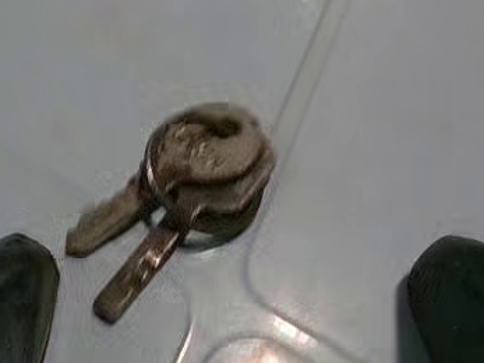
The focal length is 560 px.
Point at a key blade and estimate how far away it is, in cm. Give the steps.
Position in the image: (163, 239)
Opposite edges: (99, 317), (173, 228)
Size in pixels = sqrt((173 - 99)^2 + (317 - 228)^2) = 116 px
Actual size: about 2.2 cm
Depth = focal length * actual size / size in pixels = 560 * 2.2 / 116 = 10.6 cm
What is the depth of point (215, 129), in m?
0.12
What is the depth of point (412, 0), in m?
0.15
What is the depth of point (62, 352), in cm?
10.0
